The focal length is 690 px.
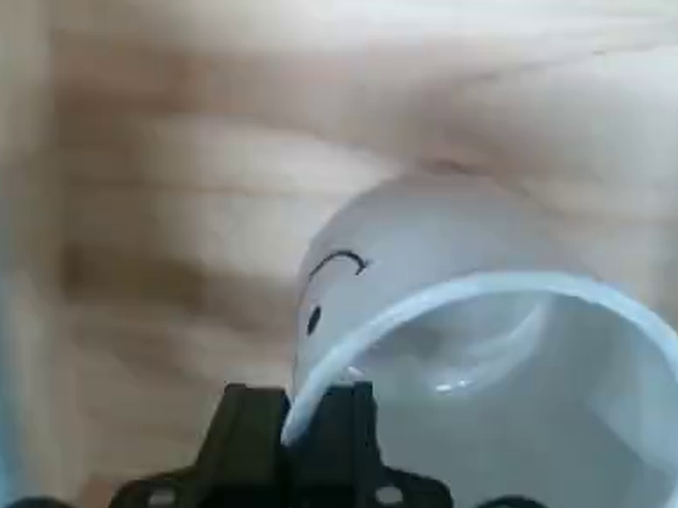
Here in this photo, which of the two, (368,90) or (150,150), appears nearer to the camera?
(368,90)

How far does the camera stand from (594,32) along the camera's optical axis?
0.231m

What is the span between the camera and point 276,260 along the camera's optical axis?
287mm

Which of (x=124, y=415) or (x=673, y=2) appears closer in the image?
(x=673, y=2)

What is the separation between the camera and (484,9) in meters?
0.234

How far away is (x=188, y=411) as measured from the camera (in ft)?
1.076

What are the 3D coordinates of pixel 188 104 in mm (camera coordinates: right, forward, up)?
(-60, 269, 60)

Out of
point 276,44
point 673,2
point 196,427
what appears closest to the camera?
point 673,2

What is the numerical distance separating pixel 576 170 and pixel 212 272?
0.507 ft

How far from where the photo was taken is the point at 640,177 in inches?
9.77

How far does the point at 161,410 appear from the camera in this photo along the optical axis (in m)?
0.331

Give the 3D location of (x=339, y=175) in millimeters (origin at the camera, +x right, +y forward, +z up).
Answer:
(0, 268, 31)

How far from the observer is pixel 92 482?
14.11 inches

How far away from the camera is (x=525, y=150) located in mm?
251

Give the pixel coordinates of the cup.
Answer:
[514, 392]

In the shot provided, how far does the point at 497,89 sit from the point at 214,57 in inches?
4.24

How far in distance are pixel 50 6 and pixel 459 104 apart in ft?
0.543

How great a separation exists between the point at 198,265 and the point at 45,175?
76mm
